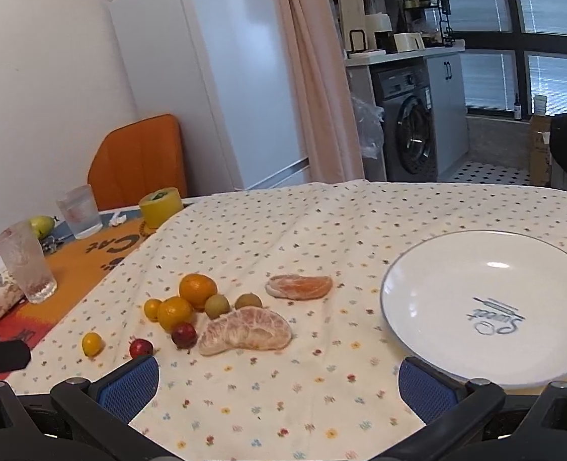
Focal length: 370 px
<question>I'm trying to figure out if the surface at [15, 73] or the surface at [382, 93] is closer to the camera. Which?
a) the surface at [382, 93]
b) the surface at [15, 73]</question>
<answer>b</answer>
<question>Depth check: which is nearer the camera, the surface at [376, 366] or the surface at [148, 23]?
a) the surface at [148, 23]
b) the surface at [376, 366]</question>
<answer>b</answer>
<question>How far away from the viewer does the surface at [326, 282] sit?
a) 38.6 cm
b) 55.5 cm
c) 79.7 cm</question>
<answer>a</answer>
